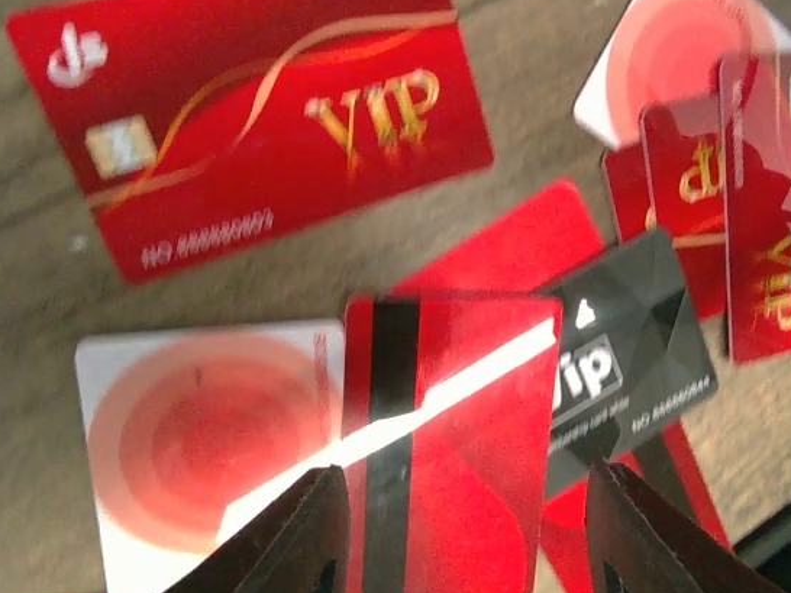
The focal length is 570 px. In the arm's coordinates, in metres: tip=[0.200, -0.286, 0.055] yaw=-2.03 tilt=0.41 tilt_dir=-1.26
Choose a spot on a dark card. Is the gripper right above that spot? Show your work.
Dark card: at (635, 361)
Where the gripper would land: (412, 407)
Offset right in the image ≈ 0.062 m
Offset up in the image ≈ 0.005 m
Image right, in the arm's axes = (cos(yaw), sin(yaw)) = (cos(-2.03), sin(-2.03)) = (-0.443, -0.896)
Image up, in the arm's axes = (-sin(yaw), cos(yaw)) = (0.896, -0.443)
Move = offset right × image right + offset up × image up = 0.062 × (-0.443, -0.896) + 0.005 × (0.896, -0.443) = (-0.023, -0.058) m
Target = tip + move = (0.200, -0.286) + (-0.023, -0.058) = (0.177, -0.344) m
Distance to move = √((-0.023)² + (-0.058)²) = 0.062 m
Lined up (within 0.02 m)? 0.062 ≥ 0.02, so no
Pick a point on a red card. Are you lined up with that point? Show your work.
Red card: at (235, 108)
Where the gripper would land: (412, 407)
Offset right in the image ≈ -0.035 m
Offset up in the image ≈ 0.069 m
Image right, in the arm's axes = (cos(yaw), sin(yaw)) = (cos(-2.03), sin(-2.03)) = (-0.443, -0.896)
Image up, in the arm's axes = (-sin(yaw), cos(yaw)) = (0.896, -0.443)
Move = offset right × image right + offset up × image up = -0.035 × (-0.443, -0.896) + 0.069 × (0.896, -0.443) = (0.077, 0.001) m
Target = tip + move = (0.200, -0.286) + (0.077, 0.001) = (0.277, -0.285) m
Distance to move = √(0.077² + 0.001²) = 0.077 m
Lined up (within 0.02 m)? 0.077 ≥ 0.02, so no
